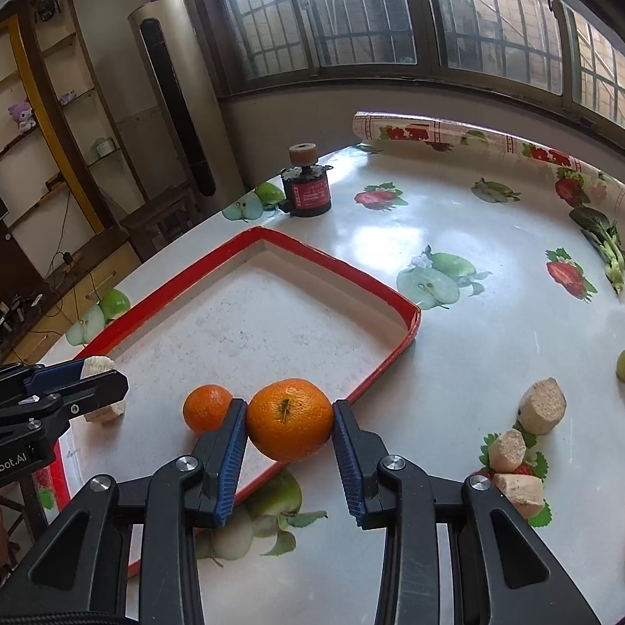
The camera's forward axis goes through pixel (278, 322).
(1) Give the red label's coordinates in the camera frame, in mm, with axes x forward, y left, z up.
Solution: (335, -25, 168)
